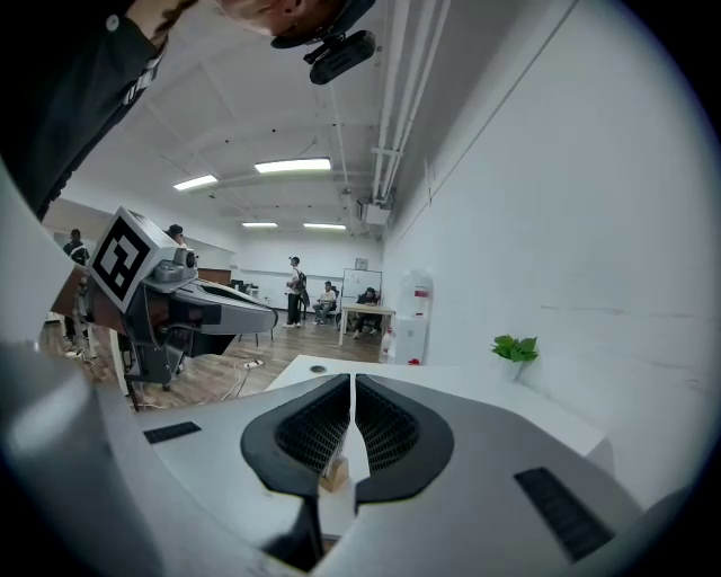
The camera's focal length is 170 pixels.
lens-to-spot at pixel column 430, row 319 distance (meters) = 1.41
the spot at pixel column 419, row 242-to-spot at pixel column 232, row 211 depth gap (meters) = 2.12
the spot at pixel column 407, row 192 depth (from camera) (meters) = 2.37
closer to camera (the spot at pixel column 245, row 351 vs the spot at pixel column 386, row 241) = spot at pixel column 245, row 351
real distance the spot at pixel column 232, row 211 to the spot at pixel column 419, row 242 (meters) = 5.07
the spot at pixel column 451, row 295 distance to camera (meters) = 1.12
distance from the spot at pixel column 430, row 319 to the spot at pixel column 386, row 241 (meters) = 2.82
